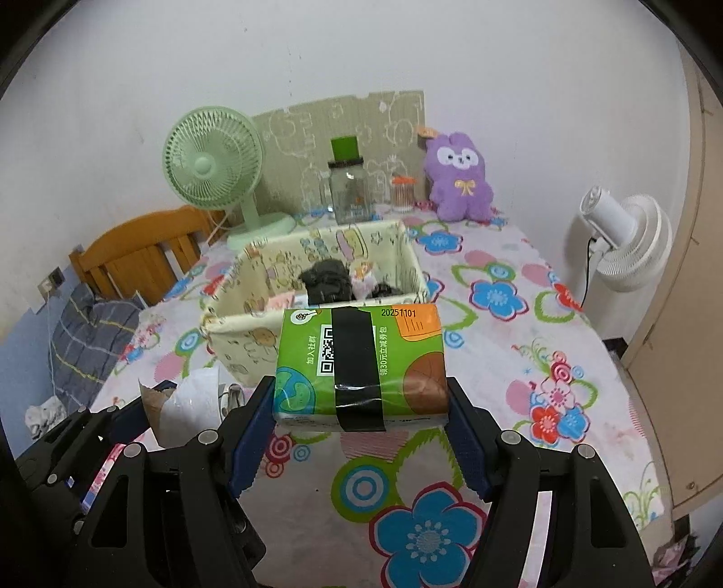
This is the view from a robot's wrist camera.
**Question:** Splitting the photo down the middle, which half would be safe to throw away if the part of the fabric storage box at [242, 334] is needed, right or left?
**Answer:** Right

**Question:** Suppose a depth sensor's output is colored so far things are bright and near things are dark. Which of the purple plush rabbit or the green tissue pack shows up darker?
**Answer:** The green tissue pack

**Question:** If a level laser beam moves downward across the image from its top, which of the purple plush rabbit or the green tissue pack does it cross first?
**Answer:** The purple plush rabbit

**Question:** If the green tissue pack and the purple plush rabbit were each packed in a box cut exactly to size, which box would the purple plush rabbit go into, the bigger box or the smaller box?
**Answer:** The bigger box

